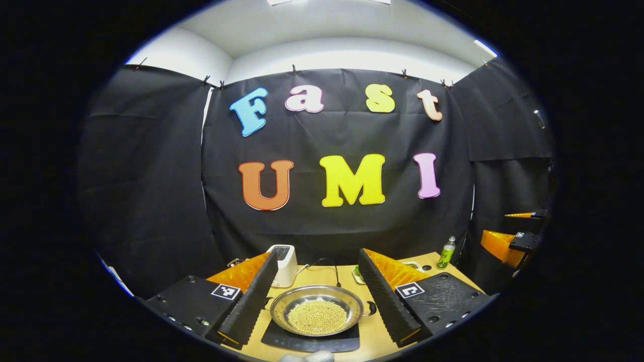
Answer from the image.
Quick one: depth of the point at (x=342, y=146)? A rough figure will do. 79 centimeters, roughly.
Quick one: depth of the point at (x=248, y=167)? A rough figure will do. 79 centimeters, roughly.
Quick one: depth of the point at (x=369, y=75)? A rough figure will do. 77 centimeters, roughly.
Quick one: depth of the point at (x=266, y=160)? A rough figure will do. 80 centimeters, roughly.
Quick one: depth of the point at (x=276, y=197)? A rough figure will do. 80 centimeters, roughly.
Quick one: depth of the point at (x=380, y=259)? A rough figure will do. 12 centimeters, roughly.
